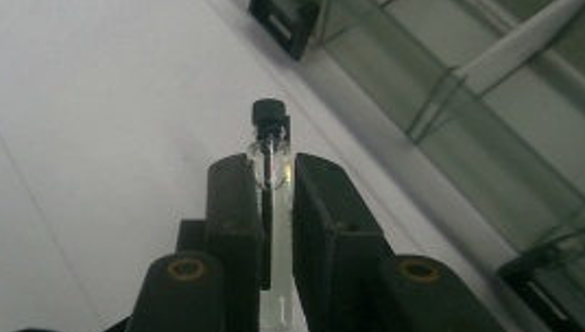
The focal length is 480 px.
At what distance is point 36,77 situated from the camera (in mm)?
164

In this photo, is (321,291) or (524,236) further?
(524,236)

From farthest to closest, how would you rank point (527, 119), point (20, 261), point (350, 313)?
1. point (527, 119)
2. point (20, 261)
3. point (350, 313)

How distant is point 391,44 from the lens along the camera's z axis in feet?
0.447

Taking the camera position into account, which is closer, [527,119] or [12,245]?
[12,245]

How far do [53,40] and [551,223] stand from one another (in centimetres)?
17.2

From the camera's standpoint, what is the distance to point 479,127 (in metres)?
0.127

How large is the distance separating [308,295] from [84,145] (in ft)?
0.354

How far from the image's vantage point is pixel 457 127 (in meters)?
0.135

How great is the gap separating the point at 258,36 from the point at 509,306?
0.121 metres

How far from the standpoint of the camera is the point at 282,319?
0.280 ft

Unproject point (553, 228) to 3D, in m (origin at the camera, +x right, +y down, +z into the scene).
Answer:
(0.064, 0.015, 0.126)

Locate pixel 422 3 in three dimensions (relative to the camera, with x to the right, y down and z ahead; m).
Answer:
(0.047, -0.060, 0.184)

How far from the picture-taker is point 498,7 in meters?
0.185

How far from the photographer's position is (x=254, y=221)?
80 mm

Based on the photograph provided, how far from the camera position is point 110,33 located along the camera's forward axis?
0.173 meters

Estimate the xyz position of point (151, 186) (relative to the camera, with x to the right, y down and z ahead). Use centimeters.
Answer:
(-4.7, 0.7, 15.2)

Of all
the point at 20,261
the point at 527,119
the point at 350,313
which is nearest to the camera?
the point at 350,313

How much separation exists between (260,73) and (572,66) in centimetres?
10.7

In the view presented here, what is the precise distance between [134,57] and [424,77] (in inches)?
4.00

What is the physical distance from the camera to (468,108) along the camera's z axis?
0.414 ft

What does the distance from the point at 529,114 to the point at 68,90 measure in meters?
0.159
